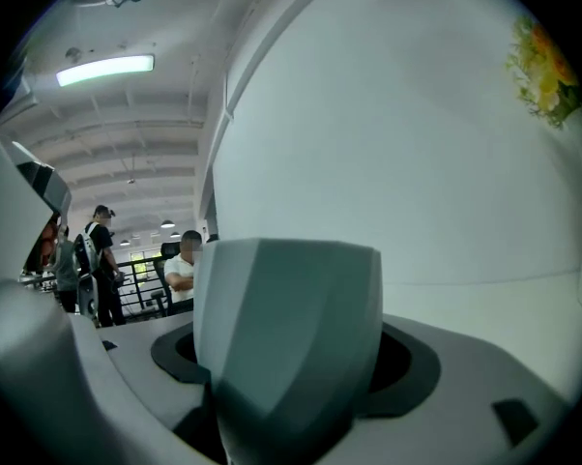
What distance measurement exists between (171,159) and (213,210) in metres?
1.86

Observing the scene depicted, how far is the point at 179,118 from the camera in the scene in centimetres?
180.4

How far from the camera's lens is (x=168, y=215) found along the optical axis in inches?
203.09

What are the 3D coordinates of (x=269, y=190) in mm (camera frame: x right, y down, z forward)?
(-112, -214, 729)

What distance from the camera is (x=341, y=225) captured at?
0.43m

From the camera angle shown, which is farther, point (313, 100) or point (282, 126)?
point (282, 126)

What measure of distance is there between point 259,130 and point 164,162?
13.599 feet

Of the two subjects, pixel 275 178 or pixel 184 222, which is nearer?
pixel 275 178

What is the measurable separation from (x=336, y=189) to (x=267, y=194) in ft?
1.39

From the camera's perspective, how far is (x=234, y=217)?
4.053 ft

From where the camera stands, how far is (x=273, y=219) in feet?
2.43

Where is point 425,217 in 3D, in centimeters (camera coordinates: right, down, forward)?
(29.1, -3.2, 24.7)

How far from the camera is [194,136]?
105.15 inches

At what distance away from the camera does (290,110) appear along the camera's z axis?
513 mm

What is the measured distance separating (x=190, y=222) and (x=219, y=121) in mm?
6507

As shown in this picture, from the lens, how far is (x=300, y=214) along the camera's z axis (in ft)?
1.89

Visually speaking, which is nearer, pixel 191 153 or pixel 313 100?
pixel 313 100
